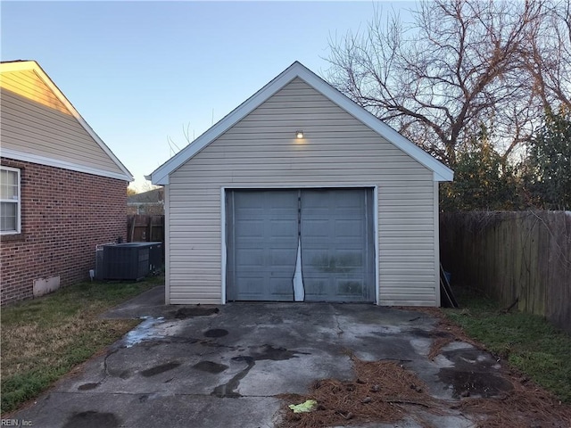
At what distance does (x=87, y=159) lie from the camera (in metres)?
10.9

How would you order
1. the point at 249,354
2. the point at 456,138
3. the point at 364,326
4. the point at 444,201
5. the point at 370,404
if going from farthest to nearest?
the point at 456,138 → the point at 444,201 → the point at 364,326 → the point at 249,354 → the point at 370,404

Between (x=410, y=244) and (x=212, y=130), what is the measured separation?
15.4 feet

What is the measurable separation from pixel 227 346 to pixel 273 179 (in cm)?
366

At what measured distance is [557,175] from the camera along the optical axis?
6578 millimetres

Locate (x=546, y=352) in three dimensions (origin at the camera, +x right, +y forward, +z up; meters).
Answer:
(3.27, 4.68, -1.74)

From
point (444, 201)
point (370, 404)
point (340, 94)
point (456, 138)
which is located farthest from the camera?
point (456, 138)

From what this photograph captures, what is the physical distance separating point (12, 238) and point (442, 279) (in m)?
9.21

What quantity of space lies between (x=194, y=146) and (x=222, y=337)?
4002 mm

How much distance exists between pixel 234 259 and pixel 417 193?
13.2 feet

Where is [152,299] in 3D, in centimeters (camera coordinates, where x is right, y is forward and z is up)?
(-299, 837, -191)

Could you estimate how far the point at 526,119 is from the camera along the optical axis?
40.1ft

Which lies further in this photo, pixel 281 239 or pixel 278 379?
pixel 281 239

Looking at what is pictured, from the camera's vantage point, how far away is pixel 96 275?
10703mm

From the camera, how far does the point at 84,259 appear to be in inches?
420

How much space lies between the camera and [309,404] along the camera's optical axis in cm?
354

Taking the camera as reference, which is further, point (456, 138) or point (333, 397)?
point (456, 138)

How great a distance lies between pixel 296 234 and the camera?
787 cm

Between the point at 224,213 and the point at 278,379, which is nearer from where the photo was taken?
the point at 278,379

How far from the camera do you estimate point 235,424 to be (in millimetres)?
3238

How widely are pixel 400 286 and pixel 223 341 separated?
3884 mm

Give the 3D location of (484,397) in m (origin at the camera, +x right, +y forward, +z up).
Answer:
(1.96, 3.69, -1.81)

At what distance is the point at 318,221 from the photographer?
7879 millimetres
